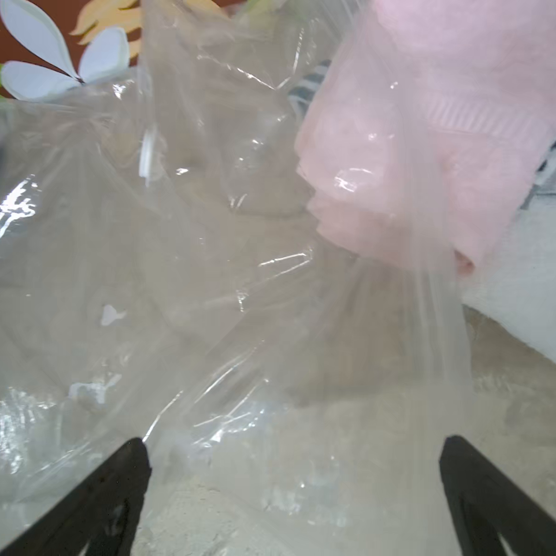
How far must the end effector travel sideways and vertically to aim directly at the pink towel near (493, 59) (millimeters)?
About 128 mm right and 116 mm up.
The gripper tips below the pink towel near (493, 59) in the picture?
Yes.
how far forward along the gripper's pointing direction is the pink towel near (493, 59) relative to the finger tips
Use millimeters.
About 175 mm along the axis.
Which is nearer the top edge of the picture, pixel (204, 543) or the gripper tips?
The gripper tips are closer to the top edge than pixel (204, 543).
